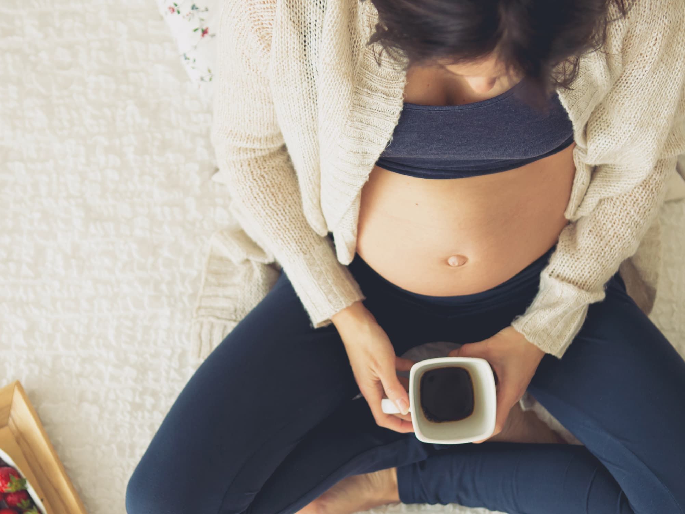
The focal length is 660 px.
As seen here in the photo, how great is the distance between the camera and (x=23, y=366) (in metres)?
1.17

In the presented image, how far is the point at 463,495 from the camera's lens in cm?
106

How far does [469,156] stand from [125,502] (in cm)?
71

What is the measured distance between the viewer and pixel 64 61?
4.10ft

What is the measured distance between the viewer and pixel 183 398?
927 millimetres

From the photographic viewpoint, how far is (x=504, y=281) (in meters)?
0.95

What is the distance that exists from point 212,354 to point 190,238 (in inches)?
13.1

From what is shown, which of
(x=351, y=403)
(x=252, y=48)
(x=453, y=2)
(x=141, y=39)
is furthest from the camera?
(x=141, y=39)

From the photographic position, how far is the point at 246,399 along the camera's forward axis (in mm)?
899

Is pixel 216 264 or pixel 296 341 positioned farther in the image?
pixel 216 264

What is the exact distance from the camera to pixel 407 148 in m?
0.75

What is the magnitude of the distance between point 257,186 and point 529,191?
354mm

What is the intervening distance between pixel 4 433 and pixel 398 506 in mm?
703

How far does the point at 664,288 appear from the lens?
3.93 feet

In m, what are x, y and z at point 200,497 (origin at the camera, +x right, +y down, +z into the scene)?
(-0.19, 0.32, 0.88)

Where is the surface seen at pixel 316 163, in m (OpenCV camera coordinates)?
(-0.03, -0.12, 0.82)

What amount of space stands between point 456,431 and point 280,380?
0.81ft

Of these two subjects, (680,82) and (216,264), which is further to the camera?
(216,264)

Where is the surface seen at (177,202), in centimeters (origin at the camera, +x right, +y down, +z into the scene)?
(-31, -10, 123)

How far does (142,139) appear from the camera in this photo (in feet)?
4.05

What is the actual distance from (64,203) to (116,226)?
0.36 ft

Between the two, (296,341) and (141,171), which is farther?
(141,171)

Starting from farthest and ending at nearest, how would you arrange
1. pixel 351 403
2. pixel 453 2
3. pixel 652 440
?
pixel 351 403 → pixel 652 440 → pixel 453 2
